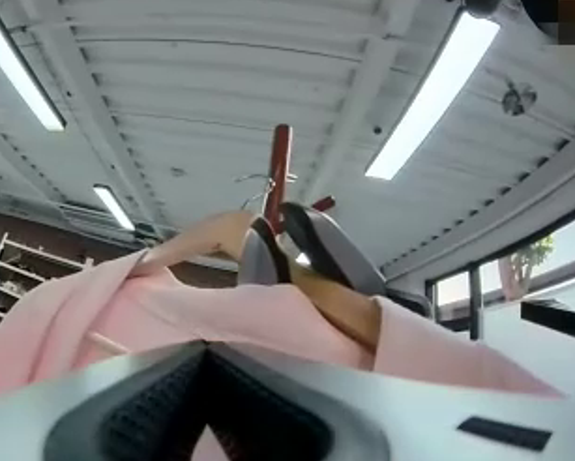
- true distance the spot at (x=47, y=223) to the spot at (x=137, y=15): 4.16 metres
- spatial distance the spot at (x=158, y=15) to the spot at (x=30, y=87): 1.00 metres
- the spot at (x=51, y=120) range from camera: 1.54 metres
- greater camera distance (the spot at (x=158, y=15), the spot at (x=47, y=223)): The spot at (x=47, y=223)
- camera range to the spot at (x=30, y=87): 1.22 metres
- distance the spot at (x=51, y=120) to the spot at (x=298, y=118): 1.90 metres
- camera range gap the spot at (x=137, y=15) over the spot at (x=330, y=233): 1.07 metres
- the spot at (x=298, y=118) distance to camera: 2.05 metres
